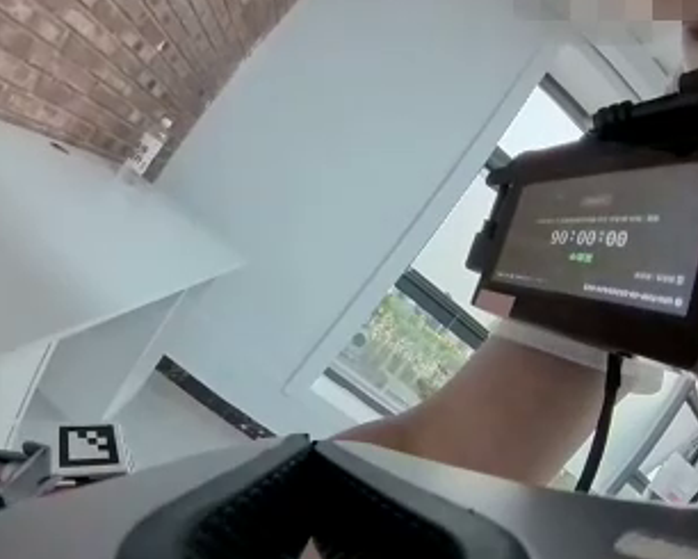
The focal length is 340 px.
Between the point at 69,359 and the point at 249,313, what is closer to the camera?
the point at 69,359

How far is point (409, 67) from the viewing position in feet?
4.965

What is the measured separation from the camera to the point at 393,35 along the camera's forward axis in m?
1.486

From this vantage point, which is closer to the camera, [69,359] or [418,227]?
[69,359]

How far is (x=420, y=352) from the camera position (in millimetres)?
2084

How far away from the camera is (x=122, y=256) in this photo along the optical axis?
494 mm

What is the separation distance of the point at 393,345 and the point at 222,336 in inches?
39.74

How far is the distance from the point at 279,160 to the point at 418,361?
1.418m

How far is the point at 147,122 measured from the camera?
1.108 metres

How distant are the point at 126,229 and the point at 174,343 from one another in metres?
1.105

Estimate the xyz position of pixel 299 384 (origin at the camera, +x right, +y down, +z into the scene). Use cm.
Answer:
(-23.6, 52.0, 164.3)

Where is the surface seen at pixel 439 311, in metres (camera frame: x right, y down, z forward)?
(0.545, 0.193, 2.059)

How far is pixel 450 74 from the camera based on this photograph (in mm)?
1538

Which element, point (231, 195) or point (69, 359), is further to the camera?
point (231, 195)

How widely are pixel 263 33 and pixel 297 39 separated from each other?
16.8 cm

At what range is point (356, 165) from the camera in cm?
154.6

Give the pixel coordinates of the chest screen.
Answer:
(605, 252)

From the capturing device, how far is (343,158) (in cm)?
153.6
